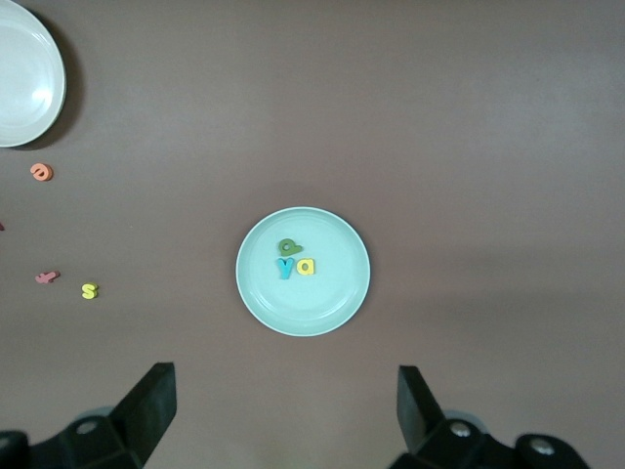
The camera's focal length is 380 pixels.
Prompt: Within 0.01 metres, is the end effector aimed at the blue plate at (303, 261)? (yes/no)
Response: no

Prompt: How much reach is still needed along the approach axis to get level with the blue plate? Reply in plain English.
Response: Estimated 0.411 metres.

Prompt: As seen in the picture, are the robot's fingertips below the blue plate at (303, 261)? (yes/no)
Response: Yes.

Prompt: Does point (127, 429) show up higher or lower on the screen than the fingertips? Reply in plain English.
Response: Point (127, 429) is lower in the photo.

